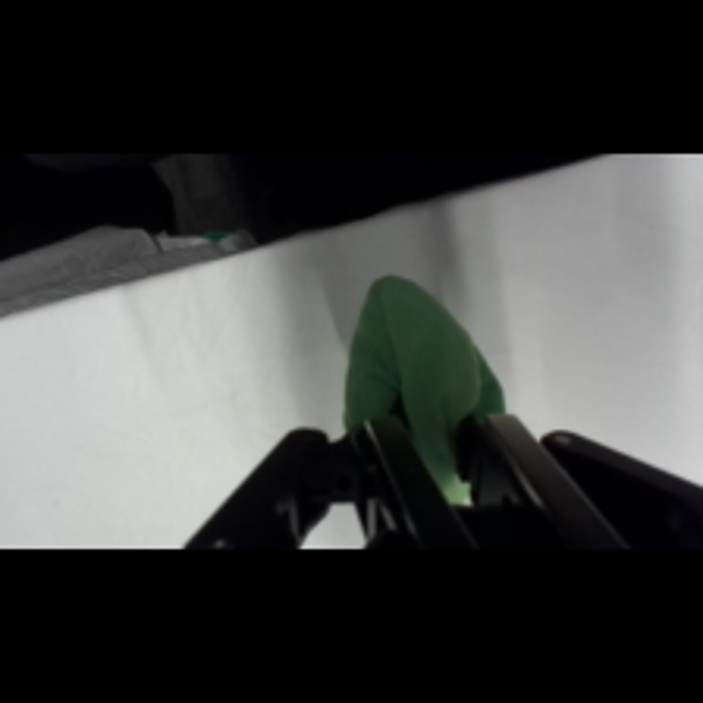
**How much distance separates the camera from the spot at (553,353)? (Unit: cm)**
~23.9cm

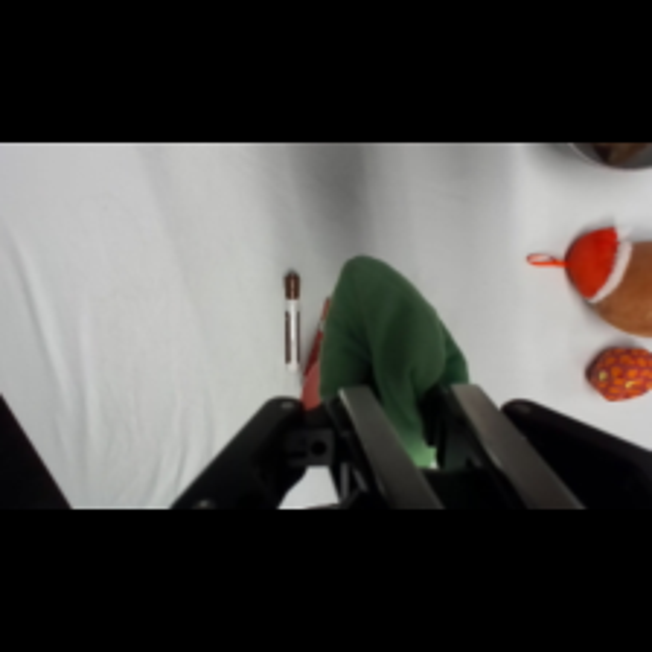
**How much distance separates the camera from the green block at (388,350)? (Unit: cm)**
~12.6cm

